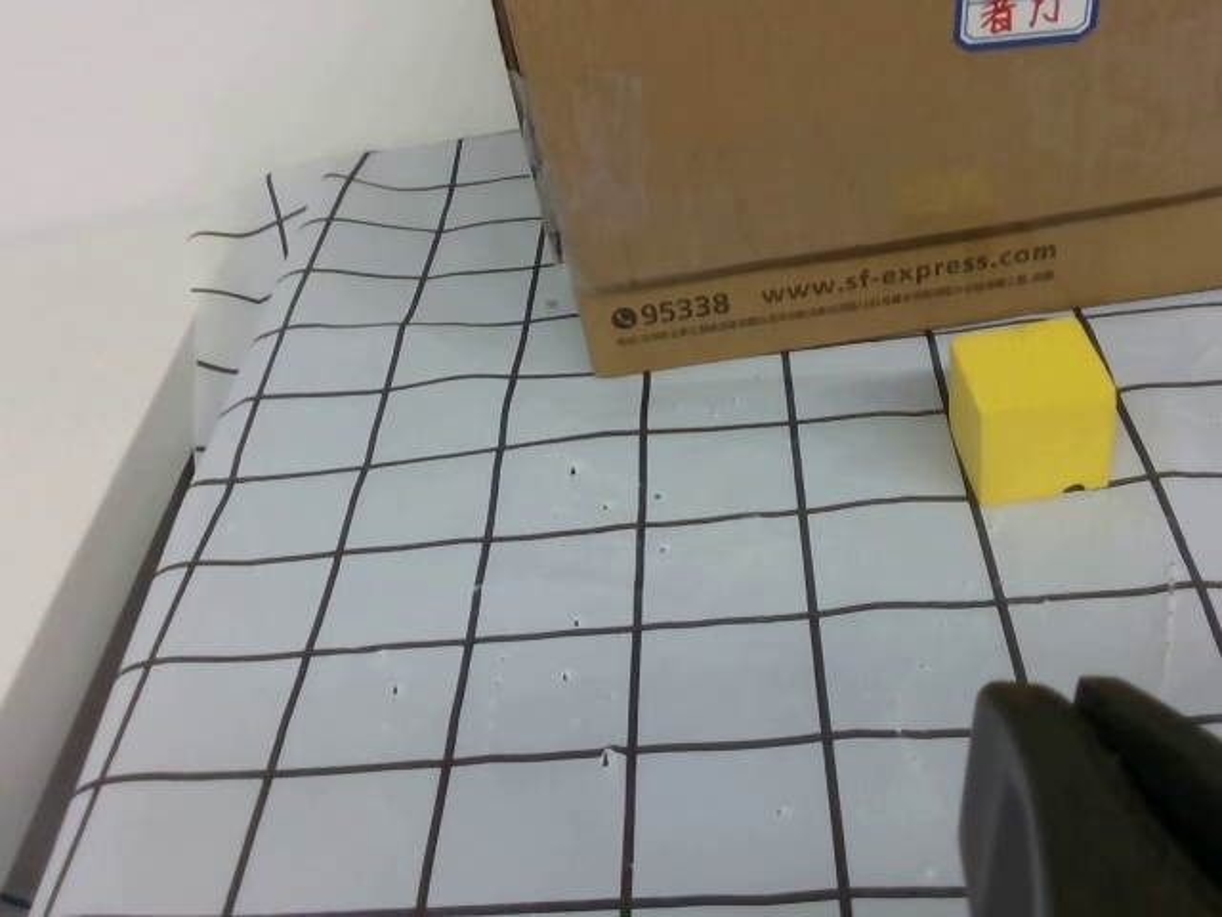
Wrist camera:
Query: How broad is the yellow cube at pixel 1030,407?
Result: I'd put it at 4.8 cm.
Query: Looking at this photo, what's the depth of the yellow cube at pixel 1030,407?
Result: Looks like 30.3 cm.
